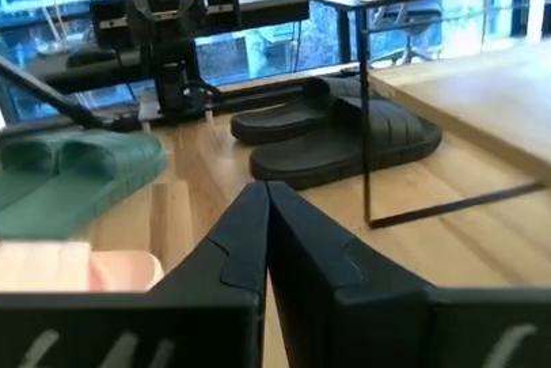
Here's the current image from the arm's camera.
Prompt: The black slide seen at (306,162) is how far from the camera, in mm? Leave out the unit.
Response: 488

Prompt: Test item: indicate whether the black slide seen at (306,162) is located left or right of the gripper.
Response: right

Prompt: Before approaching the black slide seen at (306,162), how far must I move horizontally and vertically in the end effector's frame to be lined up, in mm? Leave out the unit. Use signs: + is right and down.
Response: 72, 154

